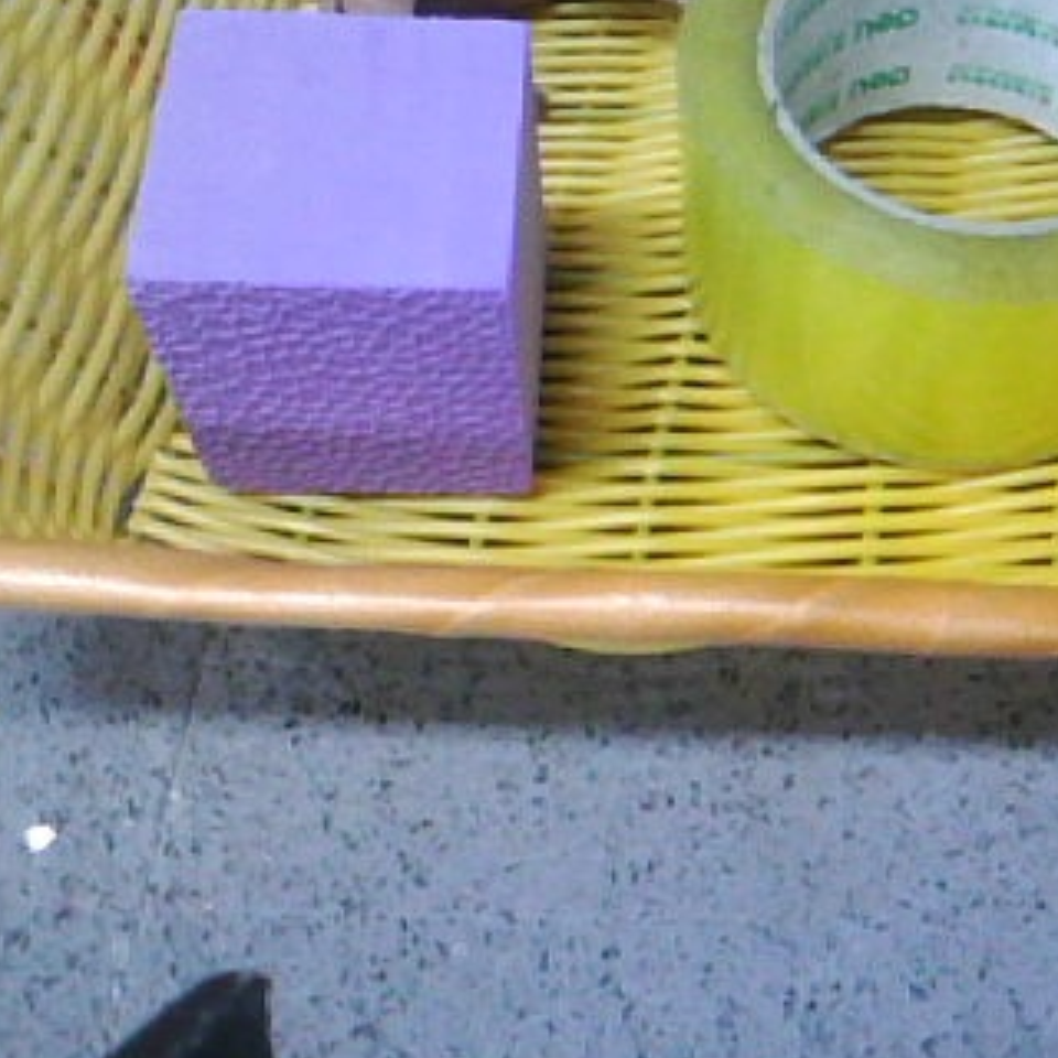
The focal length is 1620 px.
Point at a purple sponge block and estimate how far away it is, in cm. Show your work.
Position in the image: (338, 249)
Edge pixels: (335, 14), (335, 494)
Size in the image = 494 − 14 = 480 px
Real size ≈ 8.3 cm
Distance = focal length × real size ÷ size in the image = 1620 × 8.3 ÷ 480 = 28.0 cm
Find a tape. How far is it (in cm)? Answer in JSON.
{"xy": [993, 163], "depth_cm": 35.1}
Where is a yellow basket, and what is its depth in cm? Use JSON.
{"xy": [695, 590], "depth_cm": 23.4}
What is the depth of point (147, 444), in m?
0.31
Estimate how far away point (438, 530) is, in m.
0.30
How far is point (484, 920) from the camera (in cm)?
28.0
